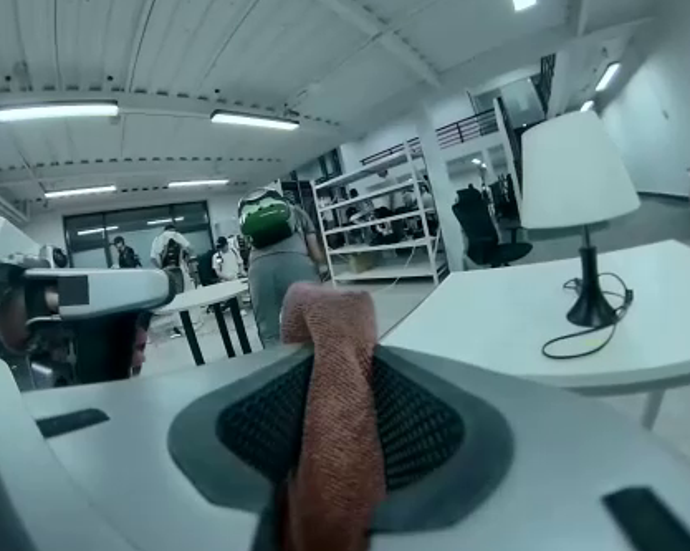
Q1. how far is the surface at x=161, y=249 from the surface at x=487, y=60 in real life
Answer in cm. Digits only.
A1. 541.4

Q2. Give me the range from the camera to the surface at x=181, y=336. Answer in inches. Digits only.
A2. 129.2

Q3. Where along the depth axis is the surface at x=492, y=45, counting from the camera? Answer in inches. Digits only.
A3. 80.3

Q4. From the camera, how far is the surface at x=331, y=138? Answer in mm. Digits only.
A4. 4197

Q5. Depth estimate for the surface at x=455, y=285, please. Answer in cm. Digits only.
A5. 82.2

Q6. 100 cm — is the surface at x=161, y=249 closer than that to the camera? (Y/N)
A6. N.

